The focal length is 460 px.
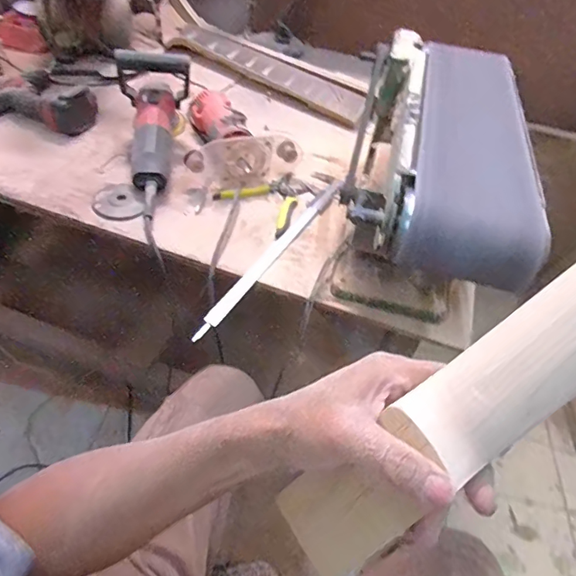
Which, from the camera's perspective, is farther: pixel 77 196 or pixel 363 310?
pixel 77 196

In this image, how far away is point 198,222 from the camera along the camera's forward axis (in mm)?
708

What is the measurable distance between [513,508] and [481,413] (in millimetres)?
1170

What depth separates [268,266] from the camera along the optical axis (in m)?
0.668

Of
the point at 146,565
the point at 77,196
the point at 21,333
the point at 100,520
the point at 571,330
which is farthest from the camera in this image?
the point at 21,333

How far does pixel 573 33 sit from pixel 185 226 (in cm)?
107.1

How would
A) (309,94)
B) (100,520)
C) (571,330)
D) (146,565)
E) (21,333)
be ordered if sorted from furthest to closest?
(21,333), (309,94), (146,565), (100,520), (571,330)

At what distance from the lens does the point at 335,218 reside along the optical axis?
0.762 meters

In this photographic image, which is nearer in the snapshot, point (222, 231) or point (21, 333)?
point (222, 231)

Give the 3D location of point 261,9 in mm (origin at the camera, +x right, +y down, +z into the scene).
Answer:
(-71, -750, 1191)

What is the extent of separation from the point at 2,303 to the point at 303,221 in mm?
1061

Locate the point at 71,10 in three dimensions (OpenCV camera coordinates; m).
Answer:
(-0.439, -0.564, 0.881)

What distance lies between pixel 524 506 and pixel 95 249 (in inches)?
53.59

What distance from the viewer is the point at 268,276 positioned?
654 mm

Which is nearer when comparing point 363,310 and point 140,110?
point 363,310

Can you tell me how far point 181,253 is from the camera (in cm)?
66.8

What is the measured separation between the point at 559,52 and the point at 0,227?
155.6 centimetres

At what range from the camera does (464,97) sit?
0.496 meters

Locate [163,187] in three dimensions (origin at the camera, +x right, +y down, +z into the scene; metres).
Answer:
(-0.204, -0.165, 0.737)

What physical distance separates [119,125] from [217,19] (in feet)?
1.927

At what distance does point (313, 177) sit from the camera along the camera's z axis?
82.4 centimetres

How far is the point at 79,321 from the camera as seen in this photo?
4.466 feet

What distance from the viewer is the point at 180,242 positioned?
0.678 metres
